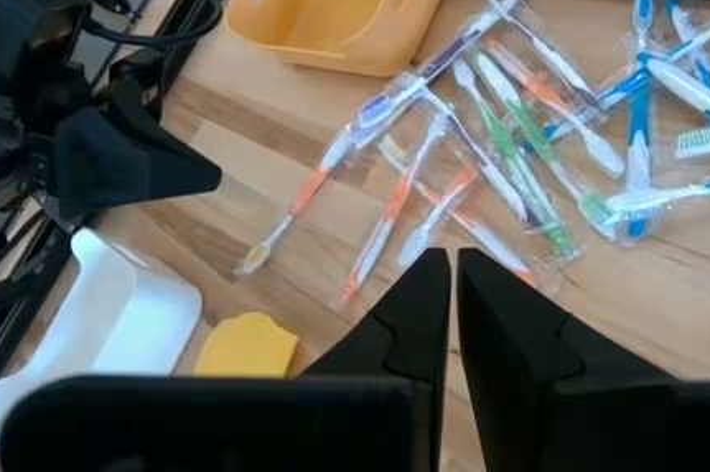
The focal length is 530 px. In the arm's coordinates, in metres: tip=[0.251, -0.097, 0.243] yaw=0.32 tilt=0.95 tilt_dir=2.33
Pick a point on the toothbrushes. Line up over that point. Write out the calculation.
Toothbrushes: at (605, 155)
Spot straight below the gripper: (642, 385)
Gap right in the picture ≈ 0.005 m (measured parallel to the ground, though from here the point appears left of the landing spot)
Gap up in the picture ≈ 0.140 m
Picture right, in the arm's axes = (cos(yaw), sin(yaw)) = (cos(0.32), sin(0.32)) = (0.949, 0.315)
Picture up, in the arm's axes = (-sin(yaw), cos(yaw)) = (-0.315, 0.949)
Move = gap right · picture right + gap up · picture up = 0.005 · (0.949, 0.315) + 0.140 · (-0.315, 0.949) = (-0.039, 0.134) m
Goal = tip + move = (0.251, -0.097) + (-0.039, 0.134) = (0.212, 0.037) m
Distance to move = √((-0.039)² + 0.134²) = 0.140 m
Lined up before the move (within 0.02 m)? 0.140 ≥ 0.02, so no
